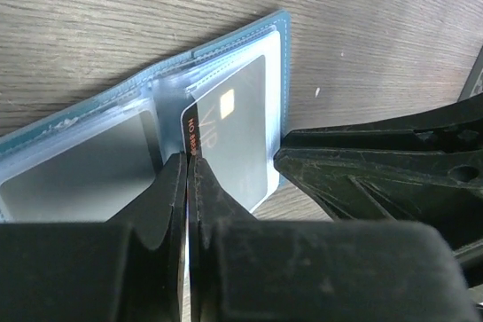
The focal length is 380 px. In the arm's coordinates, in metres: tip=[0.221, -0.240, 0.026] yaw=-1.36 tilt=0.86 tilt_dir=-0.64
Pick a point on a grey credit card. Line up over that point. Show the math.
Grey credit card: at (224, 117)
Spot straight below the gripper: (160, 152)
Offset right in the picture ≈ 0.021 m
Offset up in the picture ≈ 0.014 m
Picture right, in the arm's axes = (cos(yaw), sin(yaw)) = (cos(-1.36), sin(-1.36)) = (0.209, -0.978)
Picture up, in the arm's axes = (-sin(yaw), cos(yaw)) = (0.978, 0.209)
Move = offset right × picture right + offset up × picture up = 0.021 × (0.209, -0.978) + 0.014 × (0.978, 0.209) = (0.018, -0.018) m
Goal = tip + move = (0.221, -0.240) + (0.018, -0.018) = (0.239, -0.258) m
Distance to move = √(0.018² + (-0.018)²) = 0.025 m
Lined up before the move (within 0.02 m)? 0.025 ≥ 0.02, so no
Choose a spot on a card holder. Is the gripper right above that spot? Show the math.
Card holder: at (63, 170)
Spot straight below the gripper: (160, 152)
Offset right in the picture ≈ -0.046 m
Offset up in the picture ≈ 0.010 m (as if seen from straight overhead; perspective puts the point's pixel below the landing spot)
Picture right, in the arm's axes = (cos(yaw), sin(yaw)) = (cos(-1.36), sin(-1.36)) = (0.209, -0.978)
Picture up, in the arm's axes = (-sin(yaw), cos(yaw)) = (0.978, 0.209)
Move = offset right × picture right + offset up × picture up = -0.046 × (0.209, -0.978) + 0.010 × (0.978, 0.209) = (0.000, 0.047) m
Goal = tip + move = (0.221, -0.240) + (0.000, 0.047) = (0.221, -0.193) m
Distance to move = √(0.000² + 0.047²) = 0.047 m
Lined up (within 0.02 m)? 0.047 ≥ 0.02, so no
